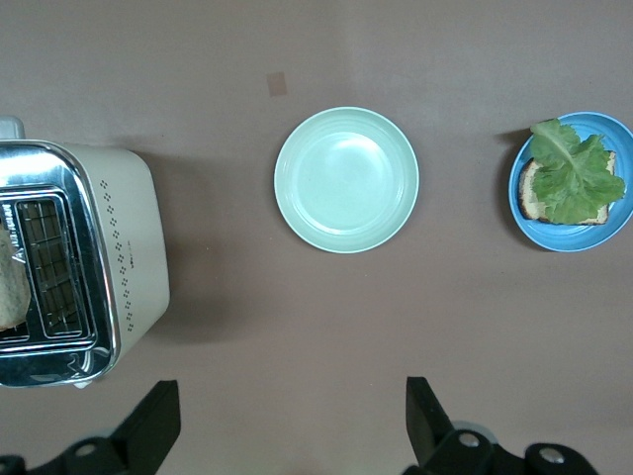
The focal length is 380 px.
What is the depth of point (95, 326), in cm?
38.7
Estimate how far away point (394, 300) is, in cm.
58.8
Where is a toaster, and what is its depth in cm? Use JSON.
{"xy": [80, 217], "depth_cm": 36.4}
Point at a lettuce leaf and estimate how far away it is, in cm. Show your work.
Pixel: (575, 183)
Endpoints: (532, 187), (605, 150)
Span in the image = sqrt((605 - 532)^2 + (187 - 150)^2) = 82 px
Real span ≈ 10.9 cm
Depth = focal length * real span / span in the image = 380 * 10.9 / 82 = 50.5 cm
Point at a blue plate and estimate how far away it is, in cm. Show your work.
Pixel: (346, 170)
Endpoints: (294, 231), (397, 128)
Span in the image = sqrt((397 - 294)^2 + (231 - 128)^2) = 146 px
Real span ≈ 19.9 cm
Depth = focal length * real span / span in the image = 380 * 19.9 / 146 = 51.8 cm
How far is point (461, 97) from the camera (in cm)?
53.6
